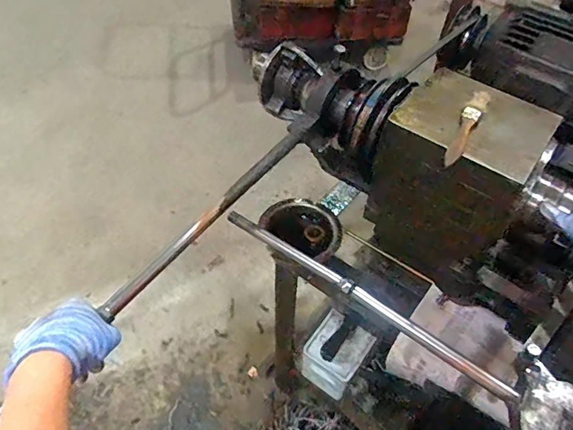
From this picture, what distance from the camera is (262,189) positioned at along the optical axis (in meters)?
1.849

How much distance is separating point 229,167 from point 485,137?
1.570m

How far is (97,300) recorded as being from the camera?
1604 mm

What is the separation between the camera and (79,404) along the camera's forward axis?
1.276 meters

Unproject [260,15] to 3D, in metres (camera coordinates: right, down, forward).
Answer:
(-0.127, -1.010, 2.265)

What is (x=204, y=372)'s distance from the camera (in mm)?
1351

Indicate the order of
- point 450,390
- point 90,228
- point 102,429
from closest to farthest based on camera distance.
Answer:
point 450,390, point 102,429, point 90,228

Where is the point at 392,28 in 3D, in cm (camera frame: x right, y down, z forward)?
(53.2, -93.7, 219.6)

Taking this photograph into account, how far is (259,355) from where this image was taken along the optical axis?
54.49 inches

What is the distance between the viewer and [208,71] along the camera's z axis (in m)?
2.566

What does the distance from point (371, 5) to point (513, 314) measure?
190.5 centimetres

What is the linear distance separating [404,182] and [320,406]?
2.923 feet

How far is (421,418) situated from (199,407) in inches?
25.44

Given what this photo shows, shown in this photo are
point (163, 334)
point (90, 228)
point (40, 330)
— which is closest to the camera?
point (40, 330)

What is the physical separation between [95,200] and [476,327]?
1.482 meters

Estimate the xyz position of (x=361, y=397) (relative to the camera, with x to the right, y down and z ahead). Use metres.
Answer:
(0.170, 0.412, 0.991)

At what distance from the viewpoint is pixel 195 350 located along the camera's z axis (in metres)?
1.392

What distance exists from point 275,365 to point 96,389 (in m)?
0.511

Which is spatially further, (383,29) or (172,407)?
(383,29)

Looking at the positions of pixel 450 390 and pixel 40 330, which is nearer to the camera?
pixel 40 330

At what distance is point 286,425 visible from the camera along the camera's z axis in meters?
1.216

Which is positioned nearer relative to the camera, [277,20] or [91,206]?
[91,206]

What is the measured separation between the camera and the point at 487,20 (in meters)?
0.823
